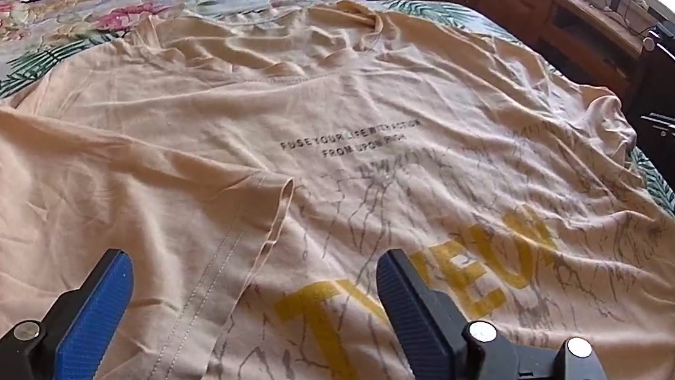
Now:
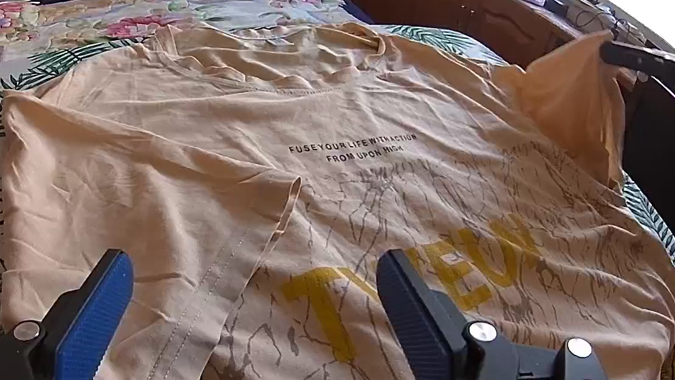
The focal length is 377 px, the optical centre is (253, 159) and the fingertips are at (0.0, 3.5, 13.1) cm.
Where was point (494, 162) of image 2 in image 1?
[504, 146]
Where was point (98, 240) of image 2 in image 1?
[77, 261]
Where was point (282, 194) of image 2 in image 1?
[272, 199]
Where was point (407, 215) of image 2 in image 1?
[412, 213]
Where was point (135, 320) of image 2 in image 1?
[117, 351]
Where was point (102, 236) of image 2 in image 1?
[81, 256]
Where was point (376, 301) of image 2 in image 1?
[379, 317]
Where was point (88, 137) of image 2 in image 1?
[64, 147]
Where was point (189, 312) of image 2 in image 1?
[172, 341]
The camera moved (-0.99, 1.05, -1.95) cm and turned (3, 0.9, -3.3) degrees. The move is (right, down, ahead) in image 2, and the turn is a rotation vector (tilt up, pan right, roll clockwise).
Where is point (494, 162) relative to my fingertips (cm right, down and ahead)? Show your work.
In image 1: (504, 146)
Lens distortion: significant, but it mostly cancels in the depth
Corrected for the turn = (504, 146) rotated by (-3, -0.9, 3.3) degrees = (495, 180)
Disparity in y = 180 - 162 = 18 px
Pixels from centre = 180 - 159 = 21 px
Depth = (focal length × move down - pixels from centre × move ahead) / disparity = (377 × 1.05 - 21 × (-1.95)) / 18 = (395.85 - (-40.95)) / 18 = 436.8 / 18 = 24.3 cm
Right of the camera ≈ 18.2 cm
Down from the camera ≈ 0.2 cm
From the fingertips = (right, down, depth) - fingertips = (18.2, 0.2, 24.3) - (0.0, 3.5, 13.1) = (18.2, -3.3, 11.2) cm
Would the fingertips close on that exact spot? no
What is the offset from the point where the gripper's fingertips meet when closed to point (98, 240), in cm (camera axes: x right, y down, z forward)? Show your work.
In image 1: (77, 261)
Lens distortion: too large to triangulate
Depth ≈ 17.0 cm
Right of the camera ≈ -7.6 cm
Down from the camera ≈ 3.9 cm
From the fingertips = (right, down, depth) - fingertips = (-7.6, 3.9, 17.0) - (0.0, 3.5, 13.1) = (-7.6, 0.4, 3.9) cm
Would the fingertips close on that exact spot? no
